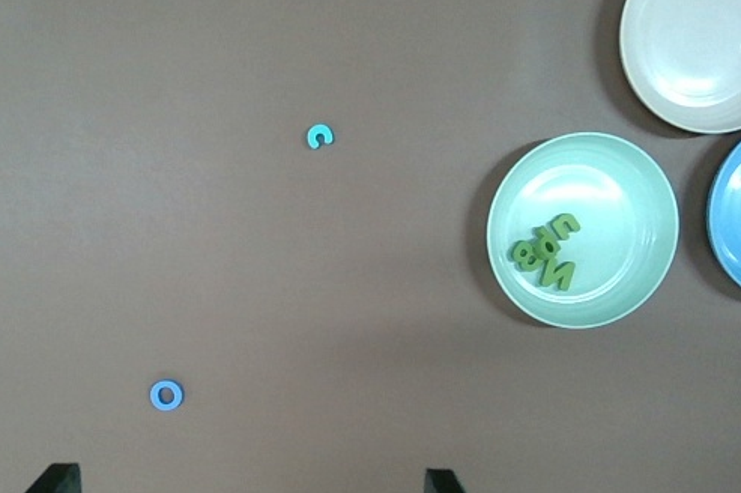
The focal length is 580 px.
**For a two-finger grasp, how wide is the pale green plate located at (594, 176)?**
~7.7 inches

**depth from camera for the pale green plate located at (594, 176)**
~23.6 inches

